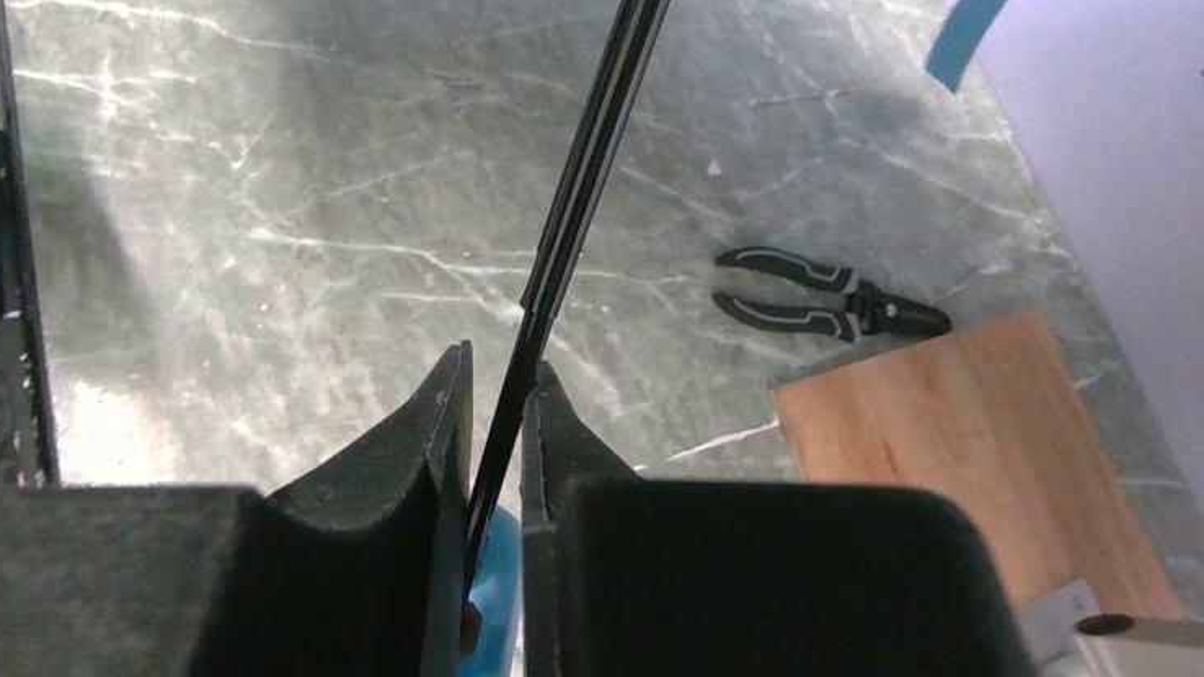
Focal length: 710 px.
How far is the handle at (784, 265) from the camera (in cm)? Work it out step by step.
True size: about 9.3 cm
Opposite edges: (727, 251), (855, 283)
Size in the image = sqrt((855 - 727)^2 + (283 - 251)^2) = 132 px
Depth = focal length * true size / size in the image = 710 * 9.3 / 132 = 50.0 cm
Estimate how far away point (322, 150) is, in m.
0.44
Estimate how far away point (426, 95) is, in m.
0.46
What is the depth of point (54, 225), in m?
0.40
